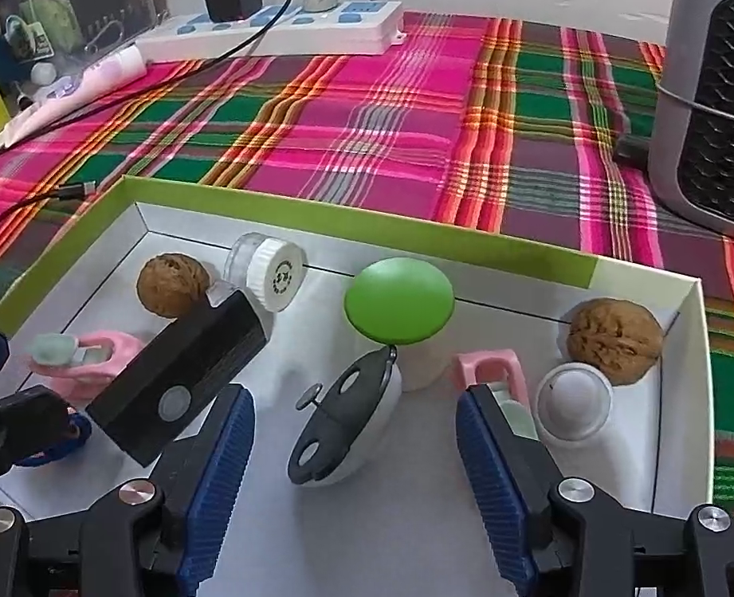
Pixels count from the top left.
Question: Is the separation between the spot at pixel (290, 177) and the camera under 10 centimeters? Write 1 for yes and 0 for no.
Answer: 0

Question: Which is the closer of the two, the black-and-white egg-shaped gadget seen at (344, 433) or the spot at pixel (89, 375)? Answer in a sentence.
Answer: In the comparison between the black-and-white egg-shaped gadget seen at (344, 433) and the spot at pixel (89, 375), the closer to the camera is the black-and-white egg-shaped gadget seen at (344, 433).

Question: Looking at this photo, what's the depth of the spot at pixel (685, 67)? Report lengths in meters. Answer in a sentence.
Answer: Along the camera's viewing axis, the spot at pixel (685, 67) is 0.153 meters out.

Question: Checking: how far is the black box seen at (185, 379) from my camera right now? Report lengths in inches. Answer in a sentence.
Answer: Looking through the camera, the black box seen at (185, 379) is about 5.8 inches away.

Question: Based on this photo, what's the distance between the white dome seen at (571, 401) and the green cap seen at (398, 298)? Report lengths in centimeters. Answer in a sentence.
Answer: Measured in 3D, the distance from the white dome seen at (571, 401) to the green cap seen at (398, 298) is 6.0 centimeters.

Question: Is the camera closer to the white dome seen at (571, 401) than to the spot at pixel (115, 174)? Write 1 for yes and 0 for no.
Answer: 1

